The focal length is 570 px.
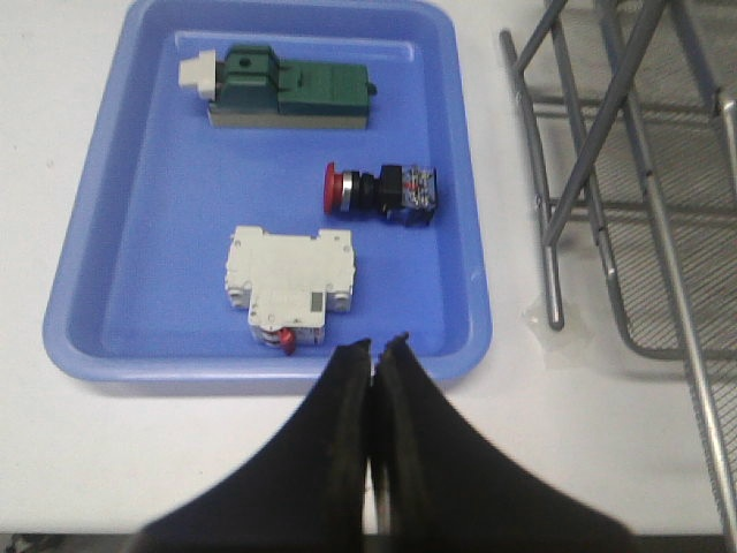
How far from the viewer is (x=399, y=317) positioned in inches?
14.52

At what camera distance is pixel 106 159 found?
0.37 meters

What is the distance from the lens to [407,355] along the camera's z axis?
0.10m

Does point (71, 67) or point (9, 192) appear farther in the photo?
point (71, 67)

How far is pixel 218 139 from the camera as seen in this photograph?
0.42 m

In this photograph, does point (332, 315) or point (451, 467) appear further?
point (332, 315)

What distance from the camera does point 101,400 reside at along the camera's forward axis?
1.085 ft

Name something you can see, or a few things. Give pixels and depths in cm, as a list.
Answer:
- white breaker (294,287): 33.4 cm
- blue tray (139,207): 38.0 cm
- button (381,190): 38.0 cm
- green block (294,85): 41.1 cm

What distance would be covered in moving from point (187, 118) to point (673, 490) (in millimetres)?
400

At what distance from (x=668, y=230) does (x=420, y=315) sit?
161 mm

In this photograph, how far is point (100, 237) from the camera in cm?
34.9

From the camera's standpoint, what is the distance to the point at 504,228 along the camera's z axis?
0.41 meters

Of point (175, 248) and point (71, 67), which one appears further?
point (71, 67)

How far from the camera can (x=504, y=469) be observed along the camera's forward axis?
69 millimetres

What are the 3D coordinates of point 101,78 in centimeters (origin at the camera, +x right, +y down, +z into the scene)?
(-20.6, -13.4, 44.1)

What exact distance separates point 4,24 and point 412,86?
33.2 cm

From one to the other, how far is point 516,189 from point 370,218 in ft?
0.38

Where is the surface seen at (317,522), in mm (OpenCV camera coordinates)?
(-5, 25, 53)
